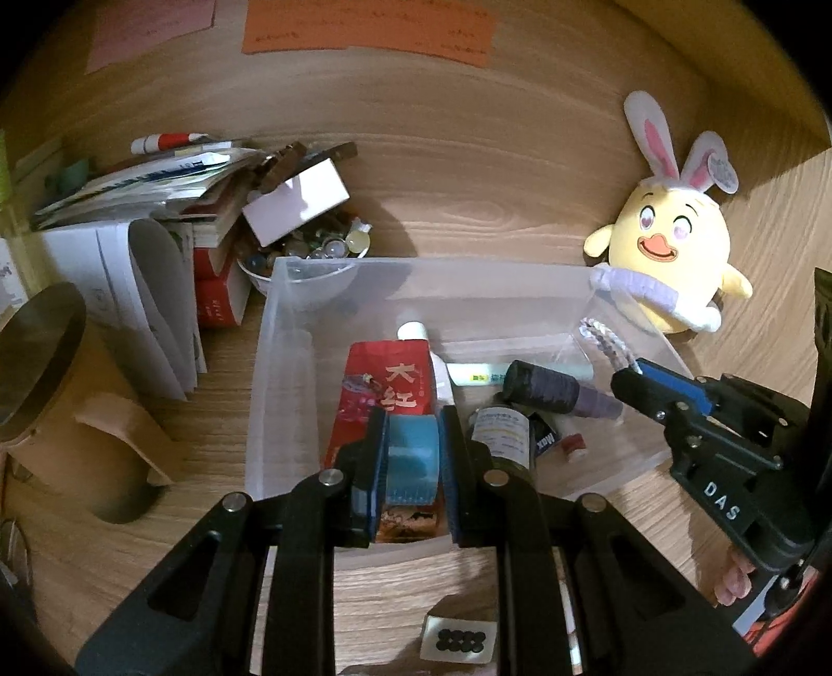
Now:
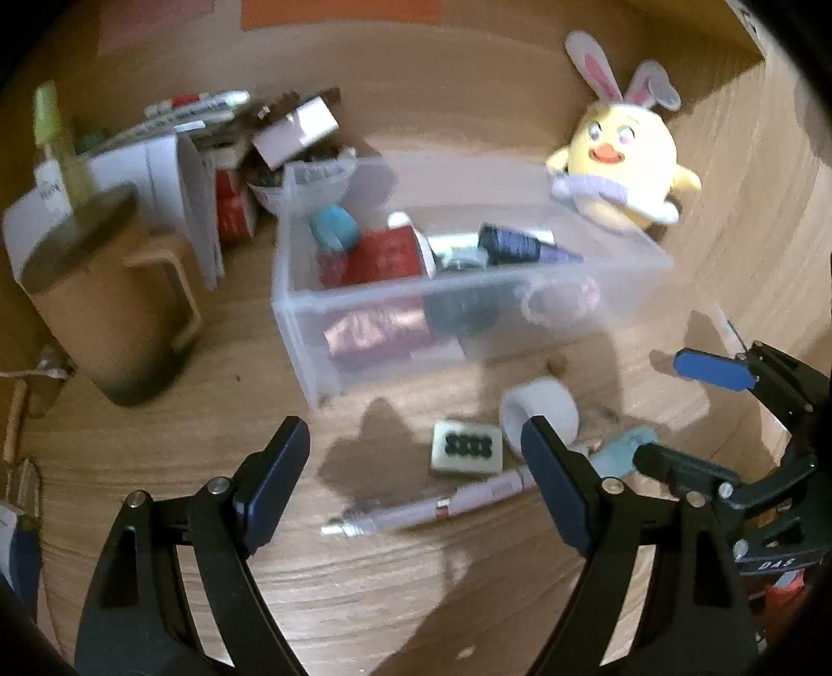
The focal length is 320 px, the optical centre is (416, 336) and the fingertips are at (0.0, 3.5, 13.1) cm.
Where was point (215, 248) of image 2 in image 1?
[195, 340]
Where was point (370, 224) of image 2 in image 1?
[378, 327]
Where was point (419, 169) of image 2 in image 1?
[440, 270]
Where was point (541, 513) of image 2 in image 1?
out of view
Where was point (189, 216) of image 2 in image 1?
[153, 318]
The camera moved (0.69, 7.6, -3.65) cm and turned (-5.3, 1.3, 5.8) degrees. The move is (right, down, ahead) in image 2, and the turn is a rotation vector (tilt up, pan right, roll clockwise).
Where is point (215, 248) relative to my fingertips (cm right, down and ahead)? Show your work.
Match in image 1: (195, 340)
Lens distortion: too large to triangulate
Depth by eye ≈ 21.9 cm
Right of the camera ≈ -16.6 cm
Down from the camera ≈ -7.3 cm
From the fingertips = (right, down, depth) − fingertips = (-16.6, -7.3, 21.9) − (0.0, 3.5, 13.1) = (-16.6, -10.8, 8.8) cm
Between the fingers? no
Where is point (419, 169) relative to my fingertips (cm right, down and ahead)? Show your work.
Match in image 1: (440, 270)
Lens distortion: too large to triangulate
Depth by eye ≈ 23.9 cm
Right of the camera ≈ 0.3 cm
Down from the camera ≈ -13.8 cm
From the fingertips = (right, down, depth) − fingertips = (0.3, -13.8, 23.9) − (0.0, 3.5, 13.1) = (0.3, -17.3, 10.8) cm
Between the fingers? no
